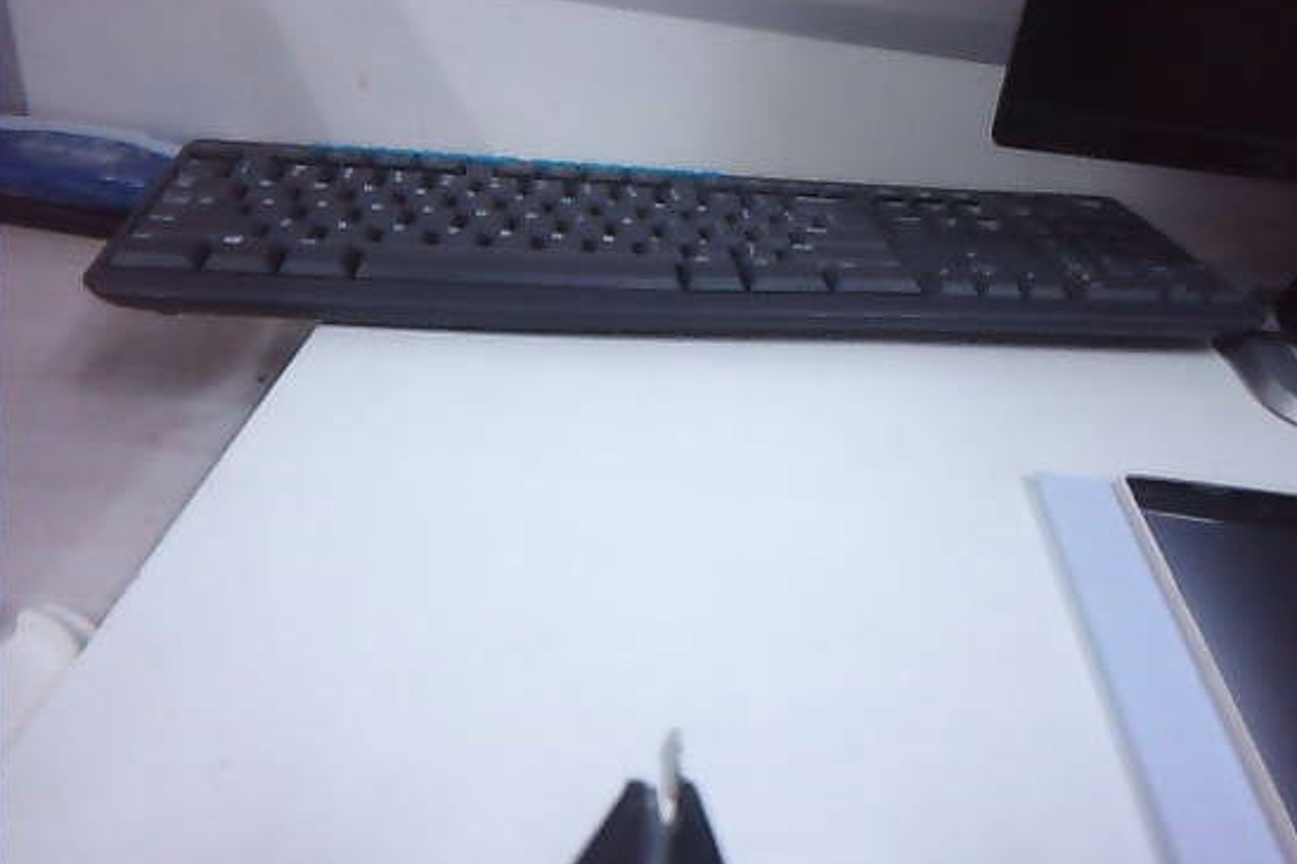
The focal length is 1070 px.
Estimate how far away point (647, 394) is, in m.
0.36
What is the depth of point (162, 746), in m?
0.21
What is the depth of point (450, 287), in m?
0.37
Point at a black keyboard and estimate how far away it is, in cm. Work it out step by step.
Position in the image: (656, 244)
Edge pixels: (127, 222), (1238, 292)
Span in the image = √((1238 − 127)² + (292 − 222)²) = 1113 px
Physical span ≈ 42.6 cm
Distance from the camera = focal length × physical span ÷ span in the image = 1070 × 42.6 ÷ 1113 = 41.0 cm
